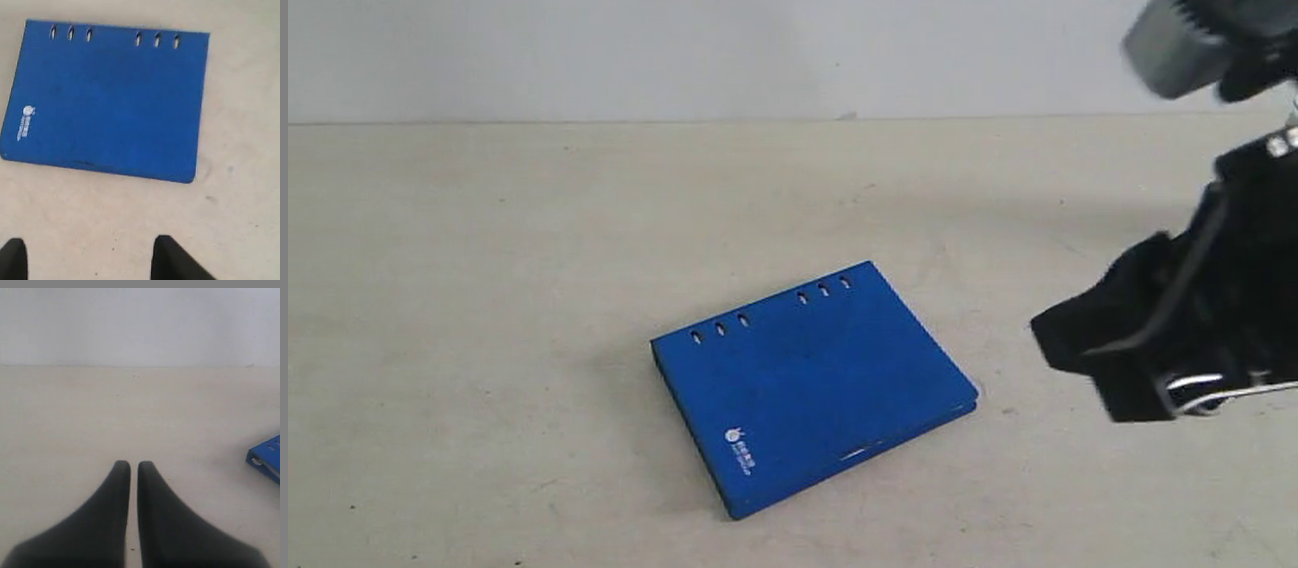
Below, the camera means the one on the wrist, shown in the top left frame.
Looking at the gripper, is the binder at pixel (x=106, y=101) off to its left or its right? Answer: right
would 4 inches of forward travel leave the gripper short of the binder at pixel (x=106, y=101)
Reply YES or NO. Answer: YES.
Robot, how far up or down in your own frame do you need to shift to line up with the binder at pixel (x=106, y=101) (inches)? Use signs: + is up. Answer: 0.2
